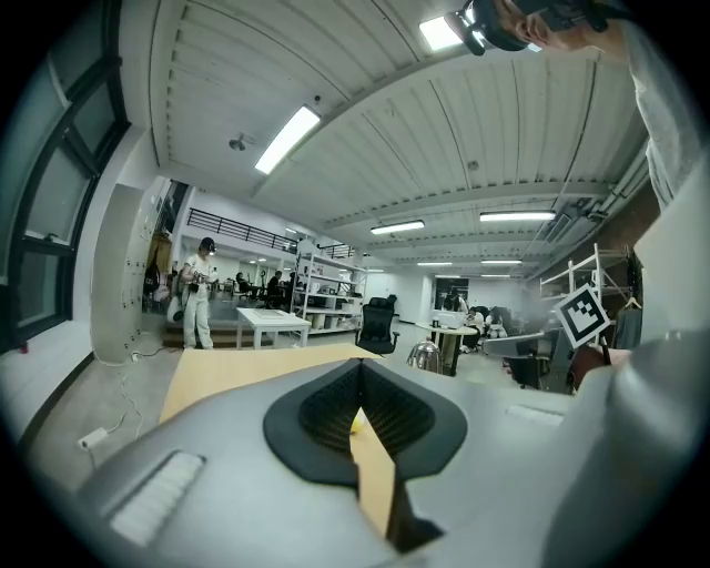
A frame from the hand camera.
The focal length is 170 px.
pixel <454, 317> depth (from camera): 219 cm
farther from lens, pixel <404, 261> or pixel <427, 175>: pixel <404, 261>
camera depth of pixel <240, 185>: 258 cm
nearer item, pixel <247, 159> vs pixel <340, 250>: pixel <247, 159>
